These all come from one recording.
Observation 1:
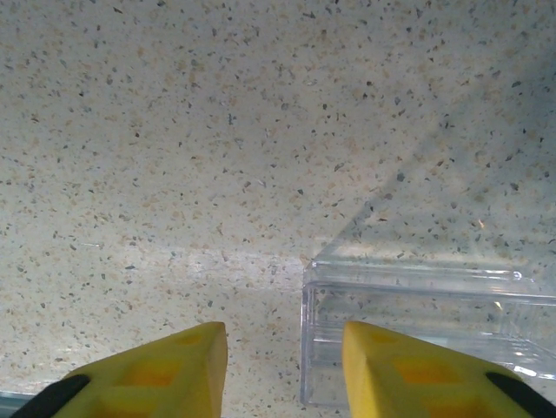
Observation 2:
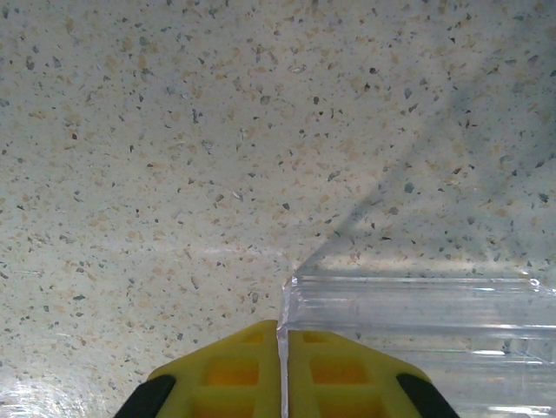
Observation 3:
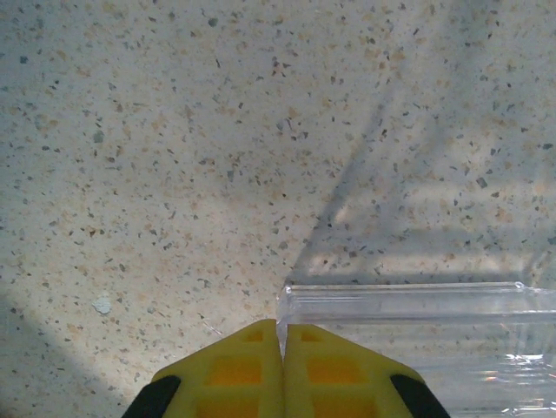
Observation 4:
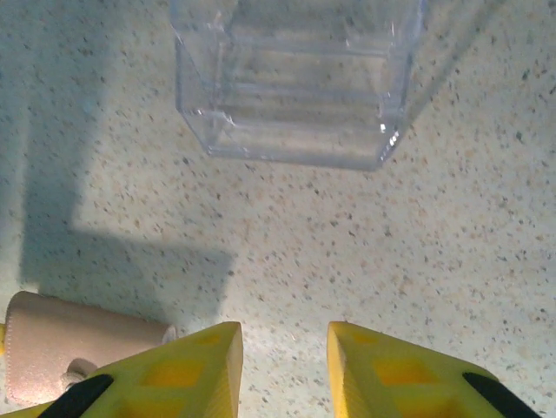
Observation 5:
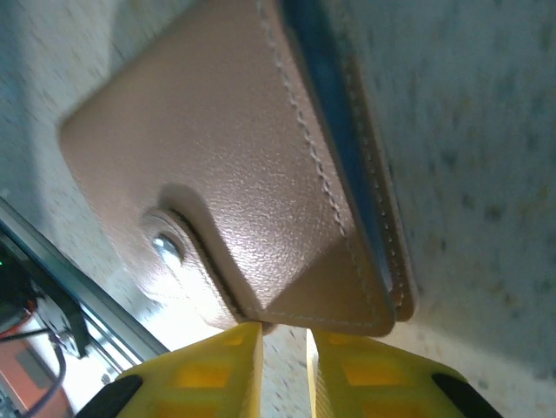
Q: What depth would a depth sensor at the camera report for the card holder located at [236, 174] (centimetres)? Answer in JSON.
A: {"answer_cm": 7.2}
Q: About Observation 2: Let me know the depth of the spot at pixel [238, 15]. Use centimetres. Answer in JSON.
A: {"answer_cm": 11.1}
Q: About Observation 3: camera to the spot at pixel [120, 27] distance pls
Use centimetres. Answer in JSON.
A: {"answer_cm": 12.6}
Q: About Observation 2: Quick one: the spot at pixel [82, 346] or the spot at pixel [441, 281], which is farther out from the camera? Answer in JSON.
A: {"answer": "spot at pixel [82, 346]"}
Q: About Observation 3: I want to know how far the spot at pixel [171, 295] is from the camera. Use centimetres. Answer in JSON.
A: {"answer_cm": 14.6}
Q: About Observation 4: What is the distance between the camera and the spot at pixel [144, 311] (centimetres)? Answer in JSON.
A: {"answer_cm": 22.4}
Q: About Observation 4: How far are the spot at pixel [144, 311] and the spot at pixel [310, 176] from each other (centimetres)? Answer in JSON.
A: {"answer_cm": 14.0}
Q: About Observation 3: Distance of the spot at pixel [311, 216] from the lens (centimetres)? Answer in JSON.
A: {"answer_cm": 13.9}
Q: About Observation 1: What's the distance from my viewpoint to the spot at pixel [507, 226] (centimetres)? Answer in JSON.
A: {"answer_cm": 15.7}
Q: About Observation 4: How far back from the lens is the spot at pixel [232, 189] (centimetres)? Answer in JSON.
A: {"answer_cm": 20.7}
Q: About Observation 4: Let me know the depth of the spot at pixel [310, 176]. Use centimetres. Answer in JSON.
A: {"answer_cm": 20.0}
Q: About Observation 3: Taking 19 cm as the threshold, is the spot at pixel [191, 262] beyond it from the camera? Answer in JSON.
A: {"answer": false}
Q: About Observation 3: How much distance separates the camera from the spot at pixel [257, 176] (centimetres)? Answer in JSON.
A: {"answer_cm": 13.6}
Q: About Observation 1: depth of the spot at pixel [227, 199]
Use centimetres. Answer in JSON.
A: {"answer_cm": 16.9}
